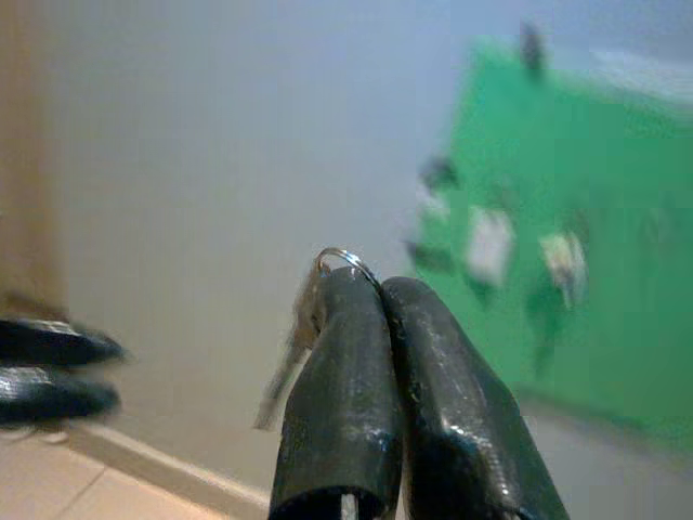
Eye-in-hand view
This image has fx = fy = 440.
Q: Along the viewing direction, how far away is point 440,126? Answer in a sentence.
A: From the lens, point 440,126 is about 0.539 meters away.
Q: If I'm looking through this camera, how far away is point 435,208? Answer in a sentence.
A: From the viewpoint of this photo, point 435,208 is 0.575 meters away.
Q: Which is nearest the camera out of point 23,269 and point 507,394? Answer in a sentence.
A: In the depth comparison of point 23,269 and point 507,394, the closer one is point 507,394.
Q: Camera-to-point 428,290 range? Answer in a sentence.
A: Along the camera's viewing axis, point 428,290 is 0.082 meters out.
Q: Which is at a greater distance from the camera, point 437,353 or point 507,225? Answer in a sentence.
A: Ranking point 437,353 and point 507,225 by depth, the farther comes out as point 507,225.
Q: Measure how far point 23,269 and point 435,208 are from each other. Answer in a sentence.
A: From point 23,269 to point 435,208 it is 0.818 meters.
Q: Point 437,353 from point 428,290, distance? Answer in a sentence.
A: Point 437,353 and point 428,290 sit about 0.019 meters from each other.
